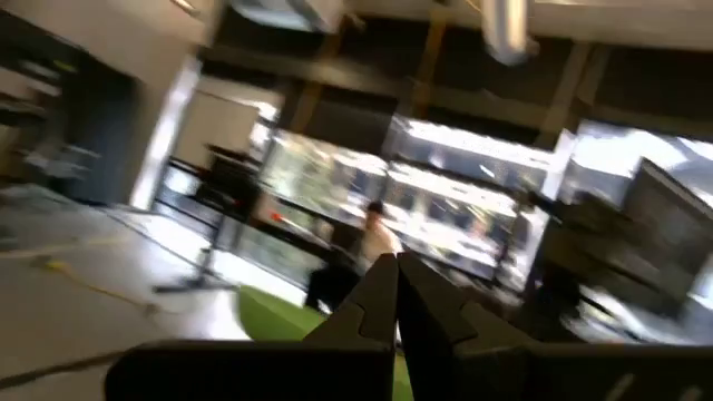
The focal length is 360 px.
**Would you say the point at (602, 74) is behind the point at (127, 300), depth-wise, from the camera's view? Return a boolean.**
True

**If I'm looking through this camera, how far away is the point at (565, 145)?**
304 cm.

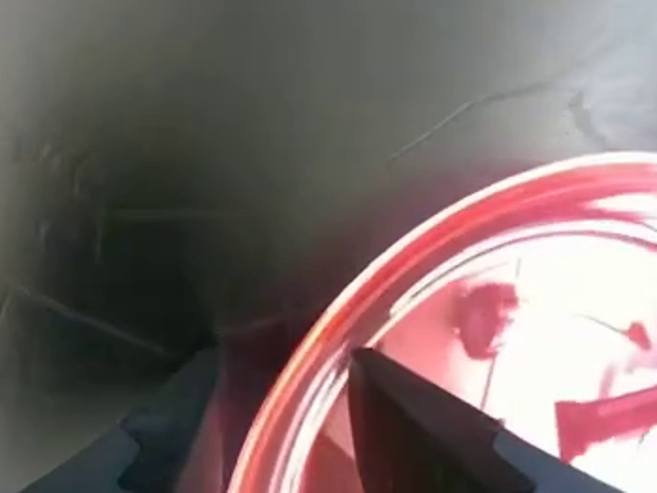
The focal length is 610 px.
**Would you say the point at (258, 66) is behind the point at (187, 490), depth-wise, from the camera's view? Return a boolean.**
True

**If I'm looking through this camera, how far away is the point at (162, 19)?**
10 cm.

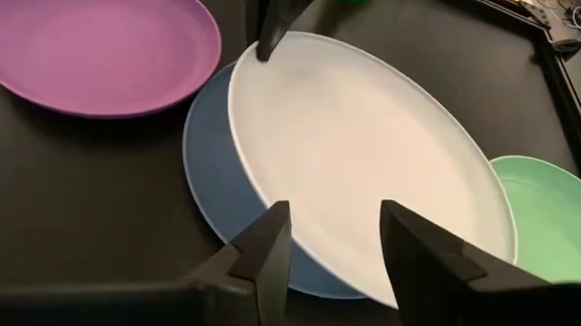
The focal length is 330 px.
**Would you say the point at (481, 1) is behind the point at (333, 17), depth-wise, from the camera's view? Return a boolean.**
True

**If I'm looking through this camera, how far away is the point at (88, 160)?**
26 cm.

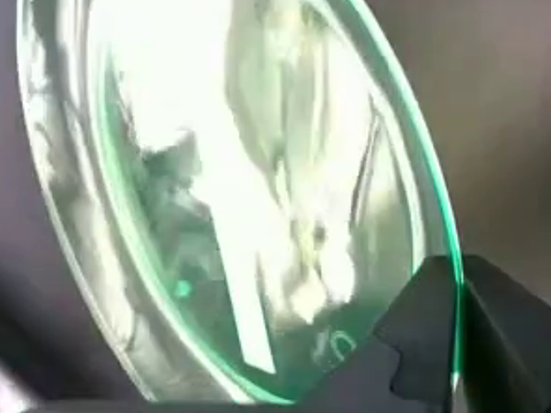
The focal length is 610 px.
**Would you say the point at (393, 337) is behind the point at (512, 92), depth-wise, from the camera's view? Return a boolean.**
False

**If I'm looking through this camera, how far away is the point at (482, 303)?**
8 cm.

